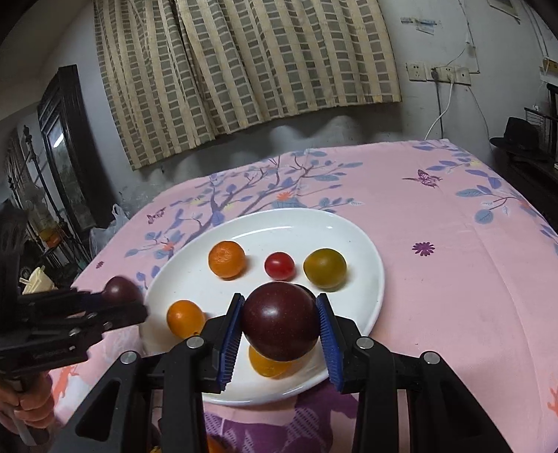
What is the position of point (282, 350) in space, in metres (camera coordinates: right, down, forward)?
(0.001, 0.057, 0.095)

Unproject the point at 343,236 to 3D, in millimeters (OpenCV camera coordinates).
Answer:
(72, 11, 251)

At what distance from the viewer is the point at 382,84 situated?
26.73 inches

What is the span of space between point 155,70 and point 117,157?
72.5 centimetres

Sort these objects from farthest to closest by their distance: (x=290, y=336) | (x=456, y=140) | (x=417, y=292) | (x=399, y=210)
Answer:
(x=456, y=140) > (x=399, y=210) > (x=417, y=292) > (x=290, y=336)

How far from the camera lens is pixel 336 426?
105 mm

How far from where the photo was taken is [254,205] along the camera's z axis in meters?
0.411

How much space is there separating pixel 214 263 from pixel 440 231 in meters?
0.270

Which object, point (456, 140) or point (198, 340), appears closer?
point (198, 340)

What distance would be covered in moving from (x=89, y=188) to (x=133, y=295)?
157.2 centimetres

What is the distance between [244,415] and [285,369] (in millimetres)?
52

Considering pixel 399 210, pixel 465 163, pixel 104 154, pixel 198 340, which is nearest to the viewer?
pixel 198 340

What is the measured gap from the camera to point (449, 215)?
0.242 metres

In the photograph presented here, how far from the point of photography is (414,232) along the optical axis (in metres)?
0.241

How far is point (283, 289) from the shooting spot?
10.6 cm

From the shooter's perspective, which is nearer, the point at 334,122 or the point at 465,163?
the point at 465,163

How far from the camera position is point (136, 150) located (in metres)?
1.083

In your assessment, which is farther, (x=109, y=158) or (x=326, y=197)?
(x=109, y=158)

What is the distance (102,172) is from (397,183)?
68.27 inches

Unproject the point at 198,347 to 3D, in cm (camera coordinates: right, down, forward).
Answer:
(-2.8, 4.2, 6.8)

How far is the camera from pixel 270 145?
1021 mm

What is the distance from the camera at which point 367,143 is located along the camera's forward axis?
92.2cm

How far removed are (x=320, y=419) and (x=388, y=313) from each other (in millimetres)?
104
